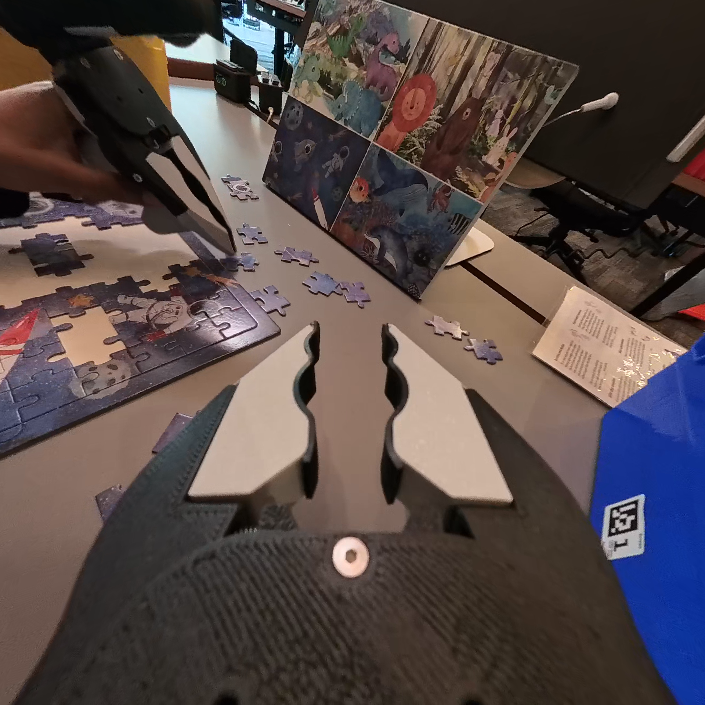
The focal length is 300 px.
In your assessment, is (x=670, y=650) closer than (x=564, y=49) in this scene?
Yes

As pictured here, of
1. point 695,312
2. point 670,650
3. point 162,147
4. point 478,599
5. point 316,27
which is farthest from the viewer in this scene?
point 695,312

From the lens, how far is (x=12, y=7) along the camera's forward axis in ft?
0.543

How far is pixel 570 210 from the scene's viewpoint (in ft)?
5.579

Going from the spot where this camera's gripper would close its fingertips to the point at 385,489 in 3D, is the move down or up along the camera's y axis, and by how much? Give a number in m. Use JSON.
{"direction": "down", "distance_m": 0.098}

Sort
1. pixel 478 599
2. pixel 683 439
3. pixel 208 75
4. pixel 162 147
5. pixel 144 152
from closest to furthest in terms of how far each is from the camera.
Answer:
pixel 478 599, pixel 683 439, pixel 144 152, pixel 162 147, pixel 208 75

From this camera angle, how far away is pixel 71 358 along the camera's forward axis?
0.207m

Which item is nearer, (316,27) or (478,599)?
(478,599)

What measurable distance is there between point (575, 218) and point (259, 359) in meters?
2.159

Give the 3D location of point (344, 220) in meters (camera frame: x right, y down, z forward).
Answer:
(-0.009, -0.166, 0.370)

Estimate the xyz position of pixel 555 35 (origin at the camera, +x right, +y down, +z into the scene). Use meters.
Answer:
(0.175, -0.274, 0.256)

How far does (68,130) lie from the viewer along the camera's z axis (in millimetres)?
216

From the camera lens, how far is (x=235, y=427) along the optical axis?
0.079 m

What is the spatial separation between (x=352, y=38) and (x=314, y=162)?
0.413 ft

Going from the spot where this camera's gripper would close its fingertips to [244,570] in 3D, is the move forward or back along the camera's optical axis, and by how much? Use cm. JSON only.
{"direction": "back", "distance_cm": 10.4}

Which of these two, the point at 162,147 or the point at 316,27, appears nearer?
the point at 162,147

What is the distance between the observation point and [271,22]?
87.80 inches

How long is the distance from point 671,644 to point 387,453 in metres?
0.161

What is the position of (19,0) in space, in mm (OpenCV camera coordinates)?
(-184, -195, 163)

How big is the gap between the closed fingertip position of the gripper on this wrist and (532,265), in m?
0.439

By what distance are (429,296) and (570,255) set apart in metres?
2.134

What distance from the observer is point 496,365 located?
0.300 m

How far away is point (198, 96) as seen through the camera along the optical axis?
2.044ft

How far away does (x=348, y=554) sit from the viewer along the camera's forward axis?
52 millimetres

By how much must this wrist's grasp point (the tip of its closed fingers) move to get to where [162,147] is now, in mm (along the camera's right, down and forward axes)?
(-159, -157, 95)

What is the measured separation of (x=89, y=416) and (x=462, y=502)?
225 mm

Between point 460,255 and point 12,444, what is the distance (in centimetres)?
47.5
